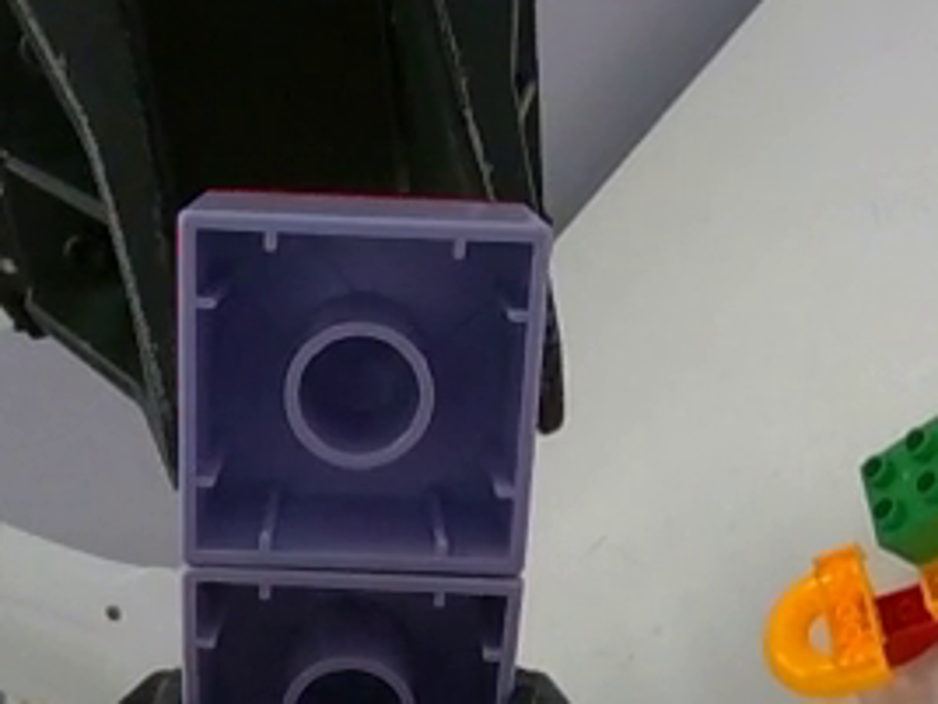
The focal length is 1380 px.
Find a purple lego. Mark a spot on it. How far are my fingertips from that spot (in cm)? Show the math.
Where the fingertips would meet: pixel (349, 699), depth ≈ 14.9 cm
Purple lego: pixel (358, 376), depth ≈ 13.0 cm
Forward = object depth − fingertip depth = 13.0 − 14.9 = -1.9 cm
Right of the fingertips ≈ 0.2 cm
Down from the fingertips ≈ -3.3 cm
Total distance = √(forward² + right² + down²) = √((-1.9)² + 0.2² + (-3.3)²) = 3.8 cm
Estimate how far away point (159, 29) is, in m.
0.202
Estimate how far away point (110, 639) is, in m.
0.540
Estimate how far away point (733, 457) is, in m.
0.553
